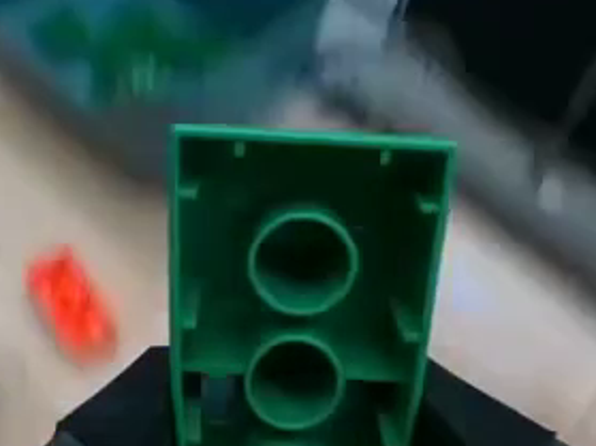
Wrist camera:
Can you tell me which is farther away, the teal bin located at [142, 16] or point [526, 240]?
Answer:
teal bin located at [142, 16]
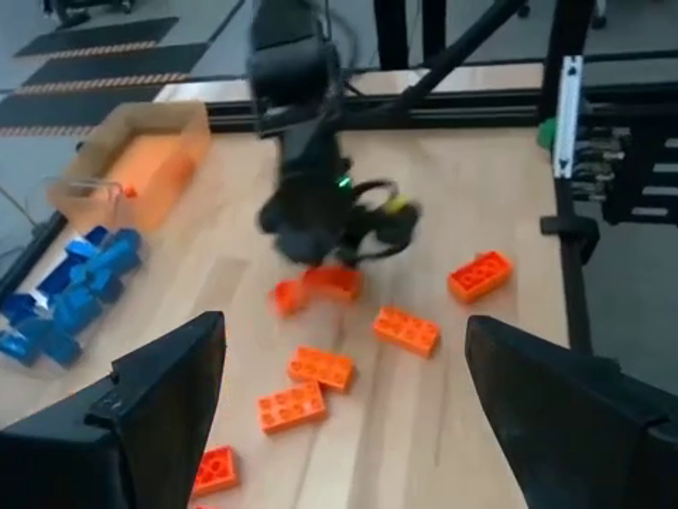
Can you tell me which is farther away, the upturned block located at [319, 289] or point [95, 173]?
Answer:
point [95, 173]
